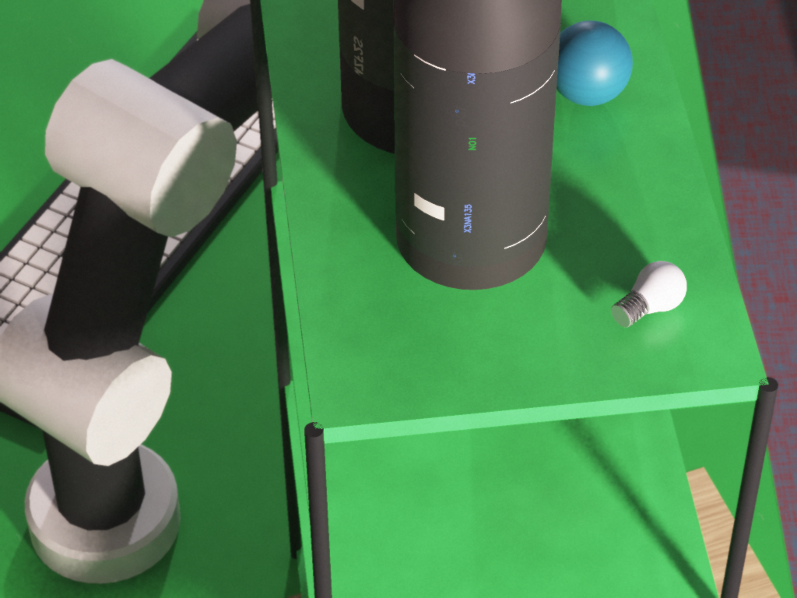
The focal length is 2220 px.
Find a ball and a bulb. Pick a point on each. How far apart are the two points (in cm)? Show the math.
Ball: pixel (592, 63), depth ≈ 102.4 cm
Bulb: pixel (651, 293), depth ≈ 95.0 cm
Gap across the image ≈ 10.8 cm
Depth gap = 102.4 - 95.0 = 7.4 cm
Straight-line distance = √(gap across the image² + depth gap²) = √(10.8² + 7.4²) = 13.1 cm
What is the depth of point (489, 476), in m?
1.131
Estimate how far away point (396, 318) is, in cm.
96.5
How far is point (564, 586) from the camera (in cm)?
108.6
